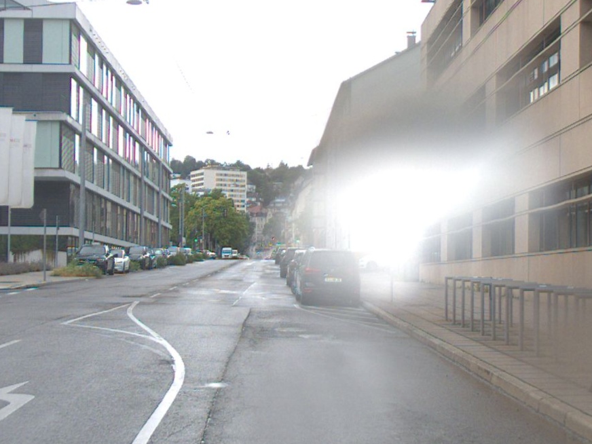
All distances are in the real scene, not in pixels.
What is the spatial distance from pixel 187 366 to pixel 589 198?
15.4m

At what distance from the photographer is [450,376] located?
1371 centimetres

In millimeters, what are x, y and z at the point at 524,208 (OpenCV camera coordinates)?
(6936, -392, 33252)

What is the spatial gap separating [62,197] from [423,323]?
58358 millimetres

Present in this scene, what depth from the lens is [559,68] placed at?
31408 mm

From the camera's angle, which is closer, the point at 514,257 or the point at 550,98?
the point at 550,98

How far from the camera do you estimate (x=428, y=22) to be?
54504 mm

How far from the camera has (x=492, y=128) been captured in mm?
38192

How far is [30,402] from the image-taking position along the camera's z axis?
36.1 ft

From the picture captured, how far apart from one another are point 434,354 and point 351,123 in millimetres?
61023

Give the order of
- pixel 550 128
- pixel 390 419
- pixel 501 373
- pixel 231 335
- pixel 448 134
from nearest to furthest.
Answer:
pixel 390 419, pixel 501 373, pixel 231 335, pixel 550 128, pixel 448 134

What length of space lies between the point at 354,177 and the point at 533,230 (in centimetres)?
4475

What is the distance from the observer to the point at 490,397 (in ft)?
38.8

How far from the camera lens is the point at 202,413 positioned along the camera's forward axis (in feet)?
34.0

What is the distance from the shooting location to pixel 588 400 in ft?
34.8

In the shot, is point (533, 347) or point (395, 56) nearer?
point (533, 347)

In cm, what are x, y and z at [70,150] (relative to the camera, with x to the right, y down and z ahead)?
(-1569, -474, 7625)

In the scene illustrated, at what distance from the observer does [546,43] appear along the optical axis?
3259 centimetres

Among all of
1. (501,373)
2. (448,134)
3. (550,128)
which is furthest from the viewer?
(448,134)

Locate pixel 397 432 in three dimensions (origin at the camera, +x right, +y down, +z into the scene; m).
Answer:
(0.89, 1.74, 9.53)

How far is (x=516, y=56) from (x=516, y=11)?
1.31 m

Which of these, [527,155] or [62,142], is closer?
[527,155]

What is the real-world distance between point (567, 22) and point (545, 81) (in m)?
6.94
